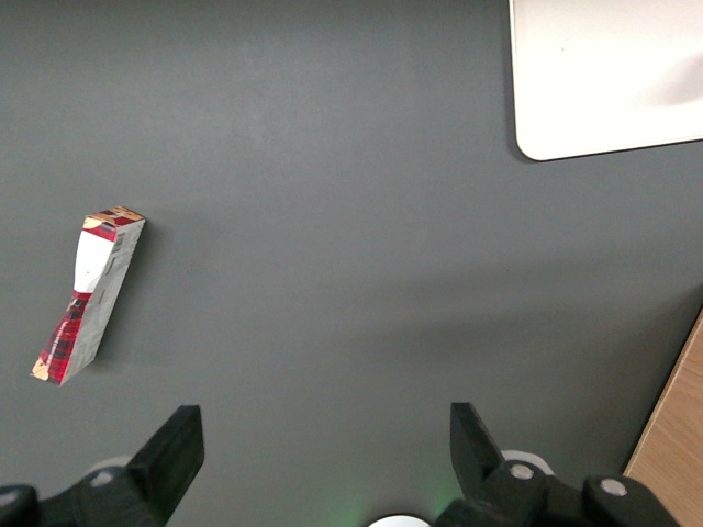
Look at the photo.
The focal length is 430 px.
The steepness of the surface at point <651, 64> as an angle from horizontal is 0°.
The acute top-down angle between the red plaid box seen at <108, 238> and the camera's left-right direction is 64°.
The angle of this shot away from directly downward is 12°.
